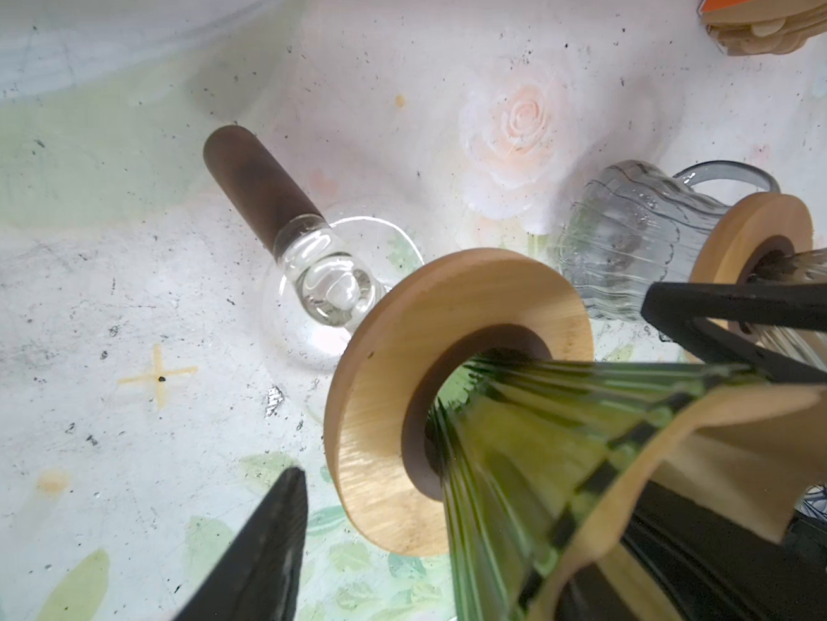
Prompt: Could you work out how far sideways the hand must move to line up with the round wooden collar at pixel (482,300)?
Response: Roughly 24 mm to the right for the round wooden collar at pixel (482,300).

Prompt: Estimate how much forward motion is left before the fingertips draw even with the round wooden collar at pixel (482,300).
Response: 47 mm.

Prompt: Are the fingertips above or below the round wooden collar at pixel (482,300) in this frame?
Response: In the frame, the fingertips are below the round wooden collar at pixel (482,300).

